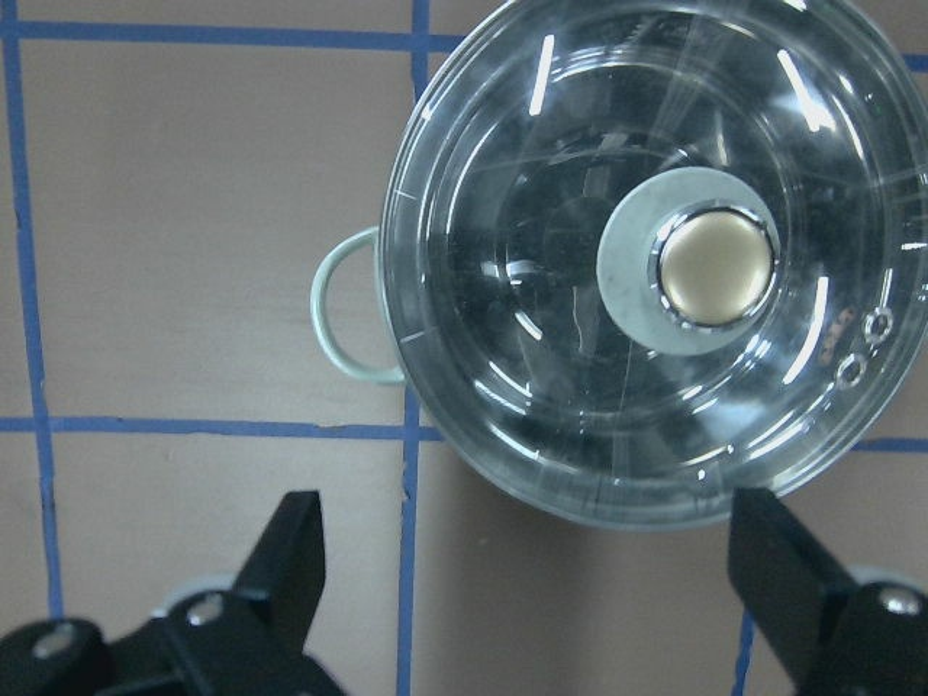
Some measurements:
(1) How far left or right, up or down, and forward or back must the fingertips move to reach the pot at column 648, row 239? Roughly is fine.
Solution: Looks like 49 mm to the right, 58 mm up and 101 mm forward.
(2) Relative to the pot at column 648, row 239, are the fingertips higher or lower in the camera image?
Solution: In the camera image, the fingertips appear lower than the pot at column 648, row 239.
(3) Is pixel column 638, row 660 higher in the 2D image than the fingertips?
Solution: No.
